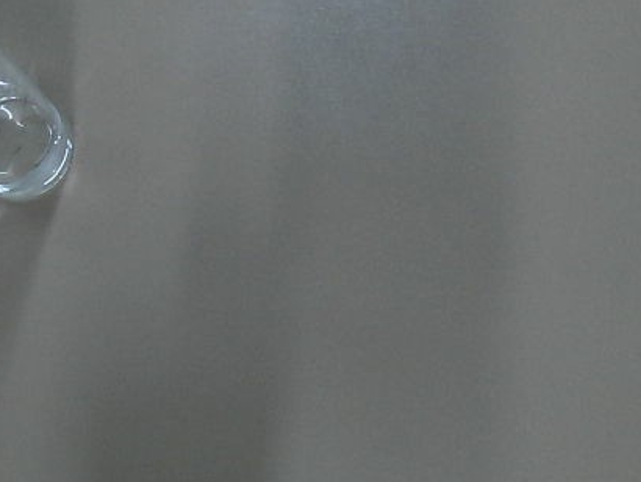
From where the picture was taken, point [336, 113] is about 40.9 cm away.
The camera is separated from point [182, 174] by 40.0 cm.
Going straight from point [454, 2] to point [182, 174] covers 18.3 cm.
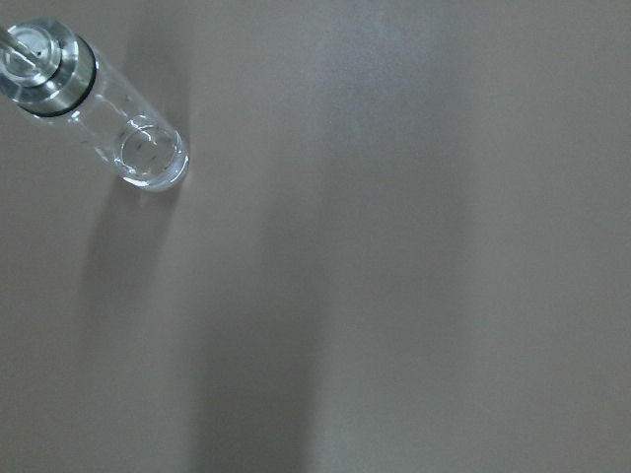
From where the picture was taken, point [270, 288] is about 38.7 cm away.
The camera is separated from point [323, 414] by 37.0 cm.
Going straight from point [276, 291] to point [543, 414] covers 23.6 cm.
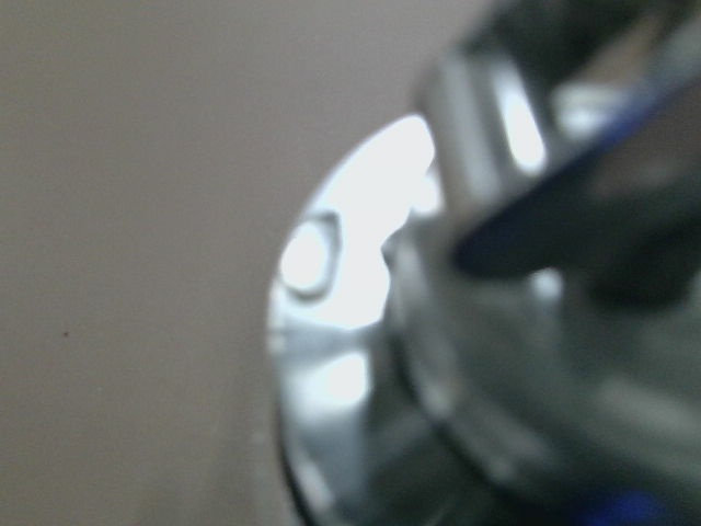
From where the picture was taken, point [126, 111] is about 30.0 cm away.
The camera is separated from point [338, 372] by 20.5 cm.
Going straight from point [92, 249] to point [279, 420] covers 12.5 cm.
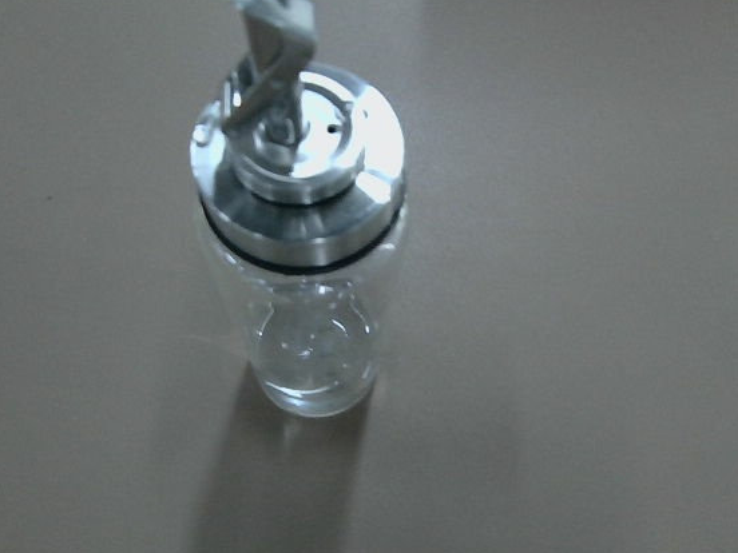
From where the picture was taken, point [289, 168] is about 13.5 cm away.
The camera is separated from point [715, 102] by 37.3 cm.
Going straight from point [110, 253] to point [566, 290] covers 23.1 cm.
